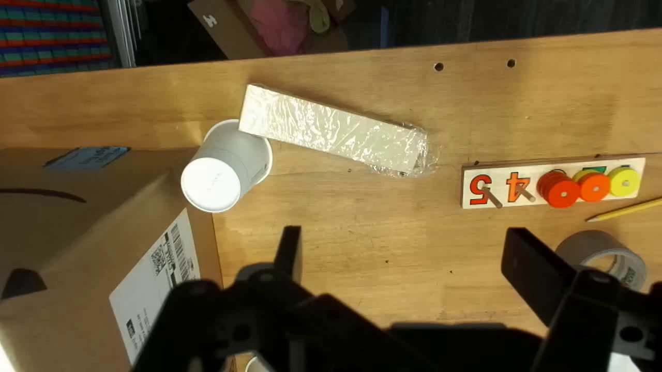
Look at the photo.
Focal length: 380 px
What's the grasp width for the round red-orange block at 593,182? 3.8 centimeters
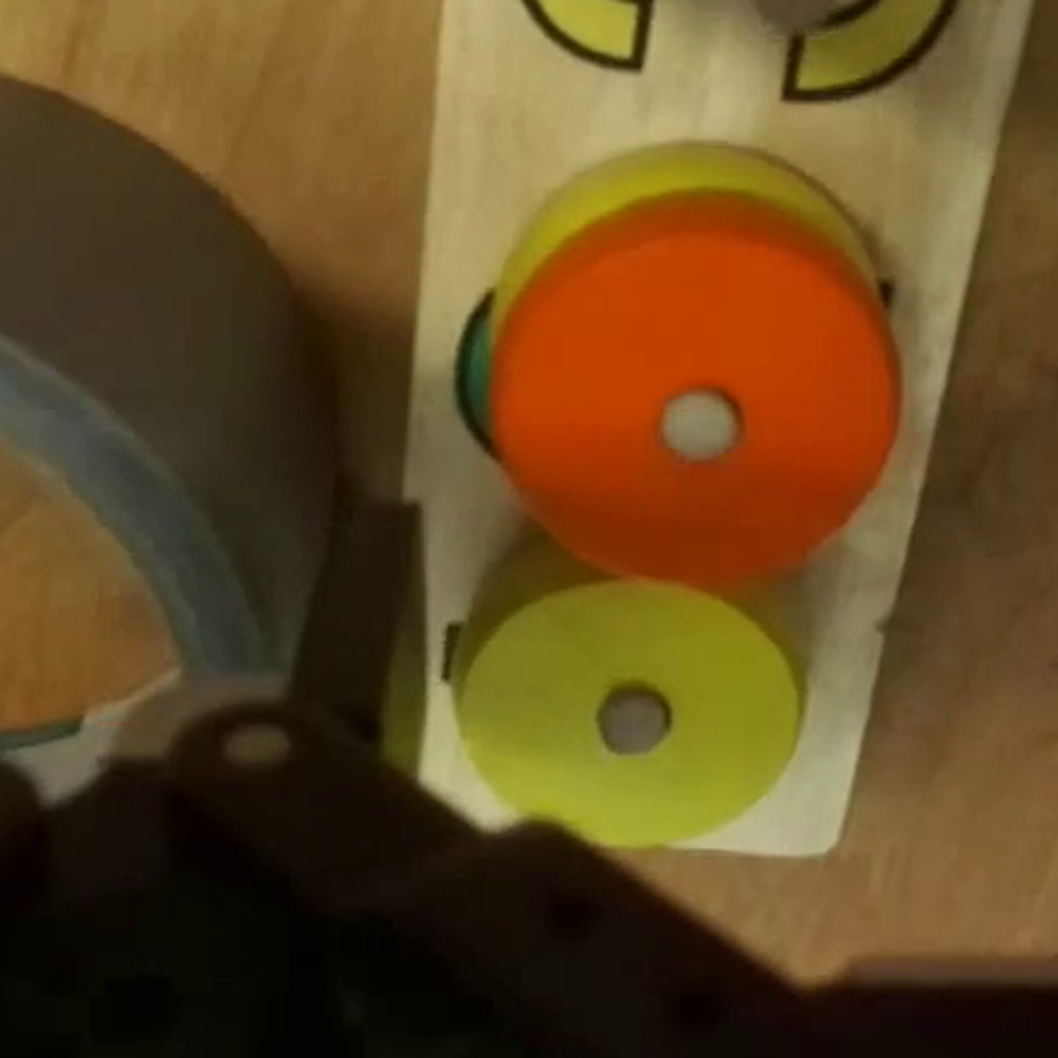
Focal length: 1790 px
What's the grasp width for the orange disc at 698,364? 3.7 centimeters
